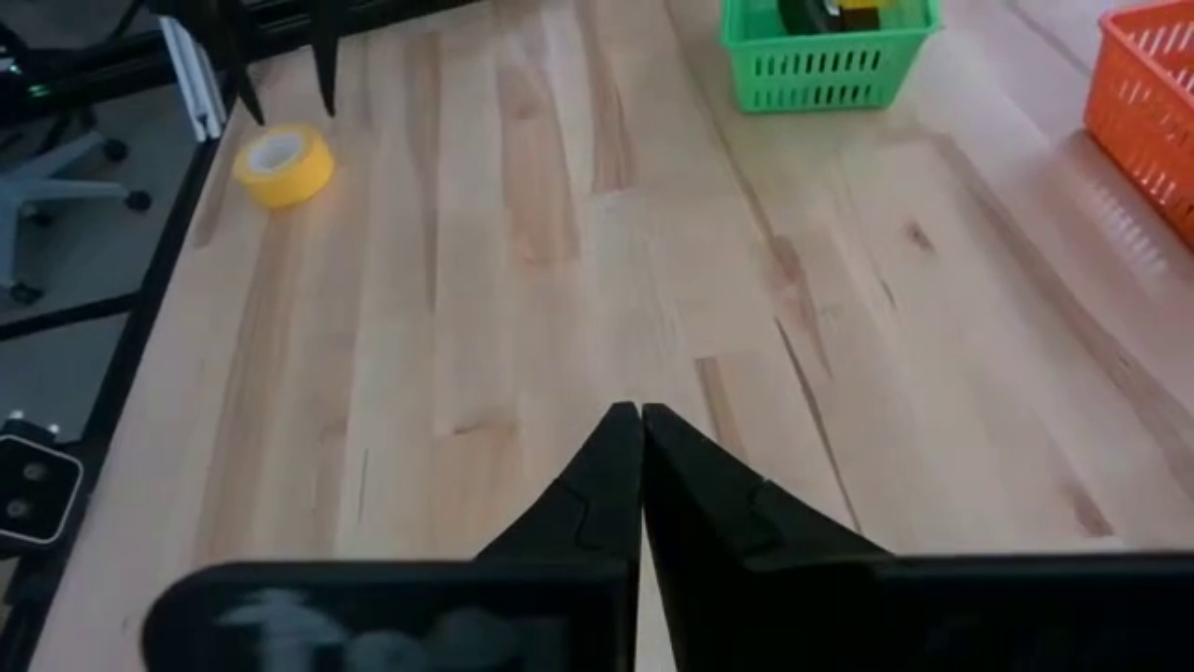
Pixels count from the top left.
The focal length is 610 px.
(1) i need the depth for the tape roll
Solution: It's 41cm away.
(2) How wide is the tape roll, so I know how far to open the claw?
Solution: That'd be about 6cm.
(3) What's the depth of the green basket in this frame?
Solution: The green basket sits about 34cm away.
